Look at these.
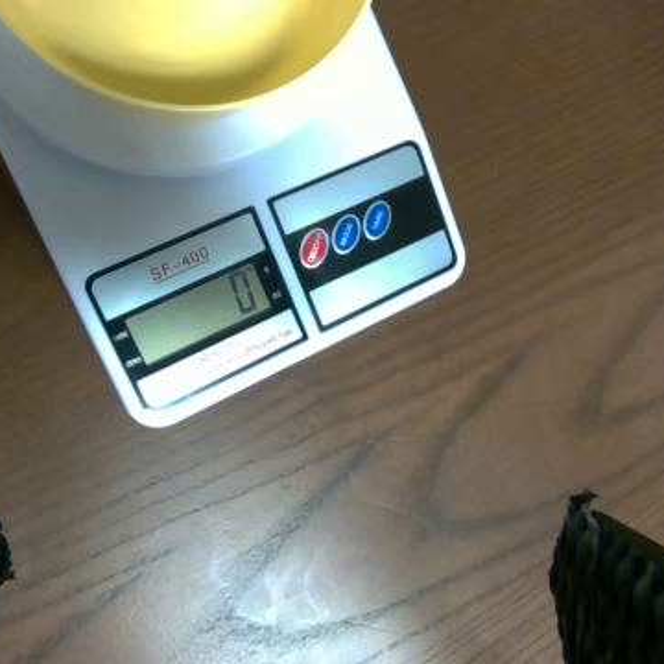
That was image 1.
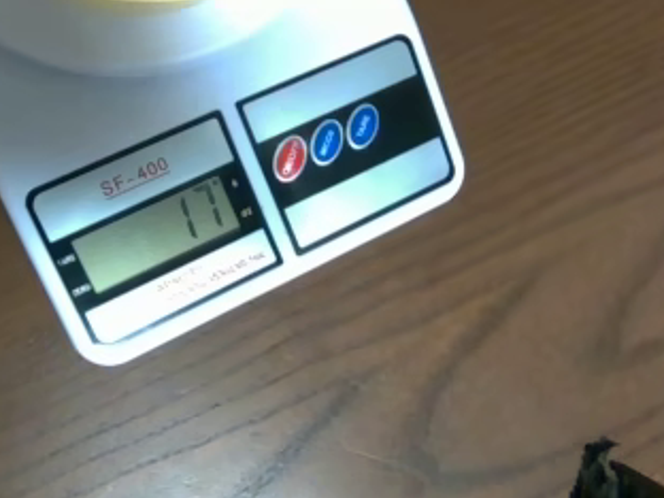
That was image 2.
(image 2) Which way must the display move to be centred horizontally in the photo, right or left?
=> right
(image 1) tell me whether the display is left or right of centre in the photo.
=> left
